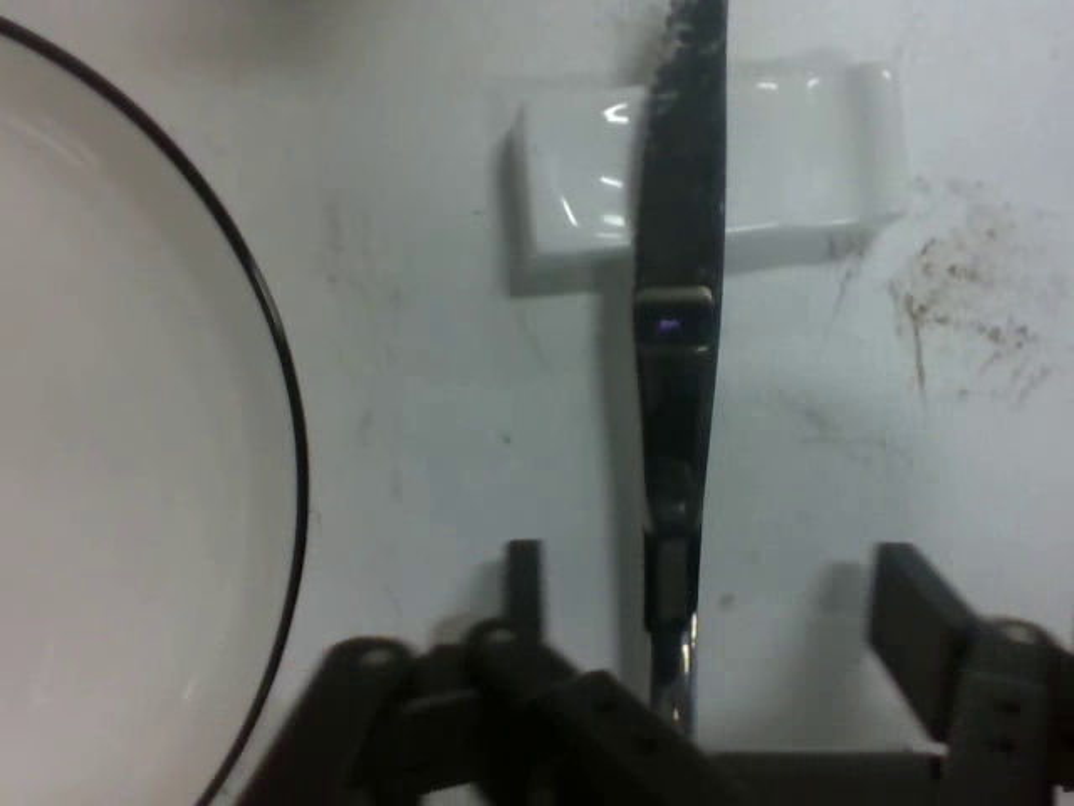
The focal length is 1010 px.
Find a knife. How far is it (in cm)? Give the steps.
Location: (683, 158)
Edge pixels: (636, 364), (715, 368)
Span in the image = √((715 - 636)² + (368 - 364)²) = 79 px
True span ≈ 1.5 cm
Distance = focal length × true span / span in the image = 1010 × 1.5 / 79 = 19.2 cm
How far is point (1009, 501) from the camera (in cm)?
21.1
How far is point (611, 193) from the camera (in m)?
0.19
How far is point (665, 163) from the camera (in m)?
0.19
